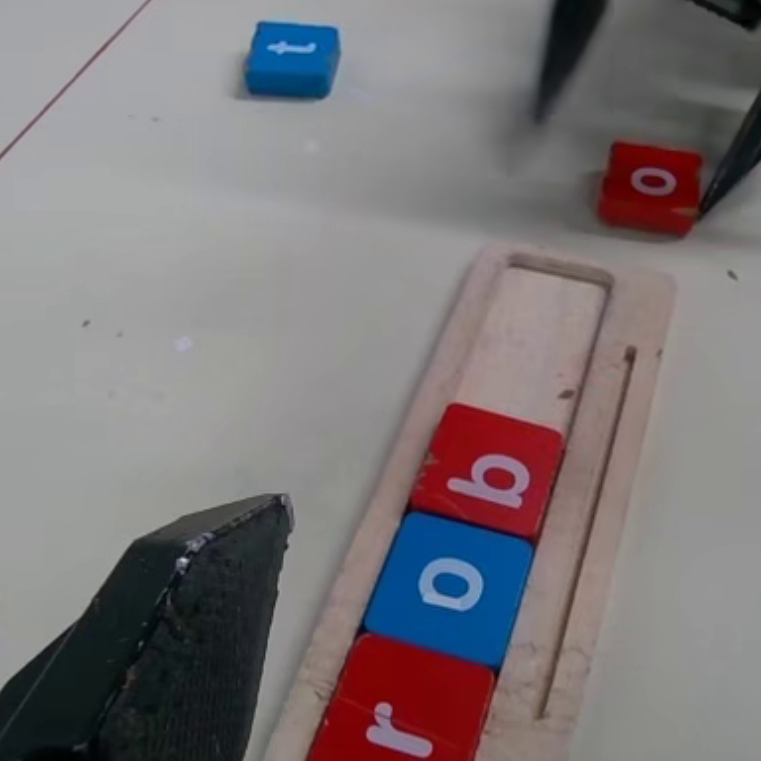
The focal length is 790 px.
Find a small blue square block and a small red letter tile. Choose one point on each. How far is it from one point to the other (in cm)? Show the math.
Small blue square block: at (454, 577), depth ≈ 17.6 cm
Small red letter tile: at (397, 740), depth ≈ 15.7 cm
Difference across the image ≈ 3.2 cm
Depth difference = 17.6 - 15.7 = 1.9 cm
Total distance = √(difference across the image² + depth difference²) = √(3.2² + 1.9²) = 3.7 cm
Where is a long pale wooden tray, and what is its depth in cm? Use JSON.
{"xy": [551, 339], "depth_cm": 22.0}
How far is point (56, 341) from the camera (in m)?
0.215
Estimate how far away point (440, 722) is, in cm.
15.9
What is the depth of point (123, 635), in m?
0.066
